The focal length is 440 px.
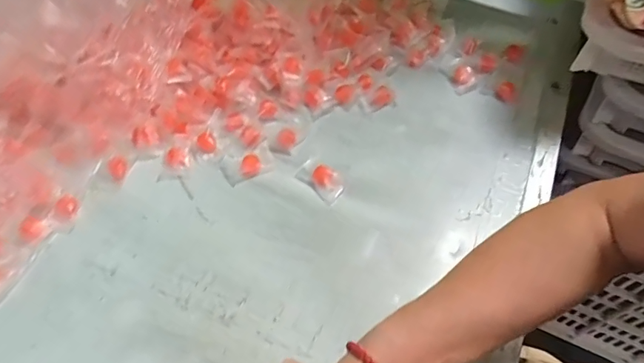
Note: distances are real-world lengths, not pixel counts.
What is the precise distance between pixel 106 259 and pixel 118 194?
0.247 ft

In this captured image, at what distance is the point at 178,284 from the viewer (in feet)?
1.428

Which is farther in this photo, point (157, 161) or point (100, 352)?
point (157, 161)

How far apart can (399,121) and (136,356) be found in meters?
0.373

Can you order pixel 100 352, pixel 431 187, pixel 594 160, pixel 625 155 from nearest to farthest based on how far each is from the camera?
1. pixel 100 352
2. pixel 431 187
3. pixel 625 155
4. pixel 594 160

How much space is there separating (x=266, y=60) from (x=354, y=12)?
0.460 feet

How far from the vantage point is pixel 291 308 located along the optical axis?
0.418m

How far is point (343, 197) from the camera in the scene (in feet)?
1.548

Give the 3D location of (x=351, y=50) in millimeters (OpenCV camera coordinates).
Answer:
(39, -171, 577)

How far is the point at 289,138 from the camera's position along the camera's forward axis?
20.15 inches

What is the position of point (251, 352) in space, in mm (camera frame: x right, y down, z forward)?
(-63, 153, 395)

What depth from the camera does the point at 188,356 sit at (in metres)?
0.399

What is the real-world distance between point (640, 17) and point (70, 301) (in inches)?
23.91

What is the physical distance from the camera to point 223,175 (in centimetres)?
49.7

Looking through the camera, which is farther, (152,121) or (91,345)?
(152,121)

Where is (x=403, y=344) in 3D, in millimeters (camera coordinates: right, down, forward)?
(53, 107, 290)

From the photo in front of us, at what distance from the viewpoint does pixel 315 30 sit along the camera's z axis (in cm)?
57.0

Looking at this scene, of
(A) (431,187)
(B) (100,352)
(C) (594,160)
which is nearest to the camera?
(B) (100,352)

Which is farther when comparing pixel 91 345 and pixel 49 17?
pixel 49 17

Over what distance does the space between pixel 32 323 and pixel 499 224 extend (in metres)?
0.473

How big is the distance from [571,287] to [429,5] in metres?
0.459

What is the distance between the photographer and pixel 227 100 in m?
0.523

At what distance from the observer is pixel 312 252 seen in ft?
1.445
